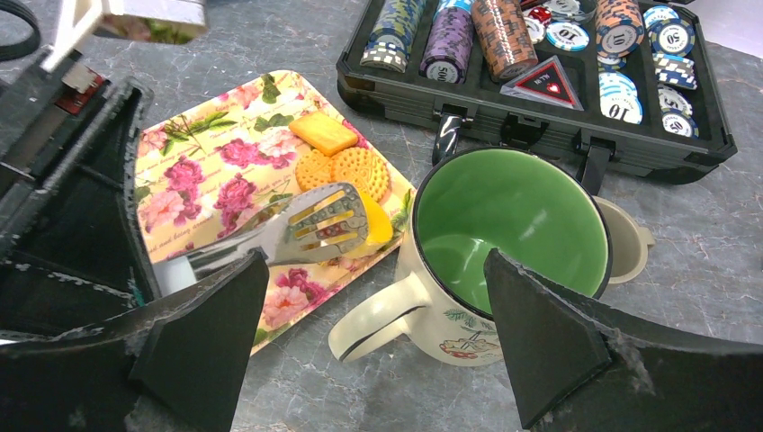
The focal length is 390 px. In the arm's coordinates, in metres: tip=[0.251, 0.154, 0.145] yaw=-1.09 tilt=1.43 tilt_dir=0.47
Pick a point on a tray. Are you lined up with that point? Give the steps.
Tray: at (226, 148)
Going straight down, the gripper lands at: (370, 298)
Offset right in the picture ≈ -0.123 m
Offset up in the picture ≈ 0.164 m
Picture right, in the arm's axes = (cos(yaw), sin(yaw)) = (cos(-1.09), sin(-1.09)) = (0.462, -0.887)
Picture up, in the arm's axes = (-sin(yaw), cos(yaw)) = (0.887, 0.462)
Move = offset right * picture right + offset up * picture up = -0.123 * (0.462, -0.887) + 0.164 * (0.887, 0.462) = (0.089, 0.185) m
New position = tip + move = (0.251, 0.154) + (0.089, 0.185) = (0.340, 0.339) m
Length of the move = sqrt(0.089^2 + 0.185^2) = 0.205 m
Lined up (within 0.02 m)? 0.205 >= 0.02, so no
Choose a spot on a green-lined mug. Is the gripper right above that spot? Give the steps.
Green-lined mug: at (499, 200)
Going straight down, the gripper lands at: (370, 298)
Offset right in the picture ≈ 0.083 m
Offset up in the picture ≈ 0.075 m
Picture right, in the arm's axes = (cos(yaw), sin(yaw)) = (cos(-1.09), sin(-1.09)) = (0.462, -0.887)
Picture up, in the arm's axes = (-sin(yaw), cos(yaw)) = (0.887, 0.462)
Move = offset right * picture right + offset up * picture up = 0.083 * (0.462, -0.887) + 0.075 * (0.887, 0.462) = (0.105, -0.039) m
New position = tip + move = (0.251, 0.154) + (0.105, -0.039) = (0.356, 0.115) m
Length of the move = sqrt(0.105^2 + (-0.039)^2) = 0.112 m
Lined up (within 0.02 m)? 0.112 >= 0.02, so no
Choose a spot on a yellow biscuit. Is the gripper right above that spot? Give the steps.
Yellow biscuit: at (358, 166)
Going straight down, the gripper lands at: (370, 298)
Offset right in the picture ≈ -0.008 m
Offset up in the picture ≈ 0.132 m
Picture right, in the arm's axes = (cos(yaw), sin(yaw)) = (cos(-1.09), sin(-1.09)) = (0.462, -0.887)
Picture up, in the arm's axes = (-sin(yaw), cos(yaw)) = (0.887, 0.462)
Move = offset right * picture right + offset up * picture up = -0.008 * (0.462, -0.887) + 0.132 * (0.887, 0.462) = (0.113, 0.068) m
New position = tip + move = (0.251, 0.154) + (0.113, 0.068) = (0.364, 0.222) m
Length of the move = sqrt(0.113^2 + 0.068^2) = 0.132 m
Lined up (within 0.02 m)? 0.132 >= 0.02, so no
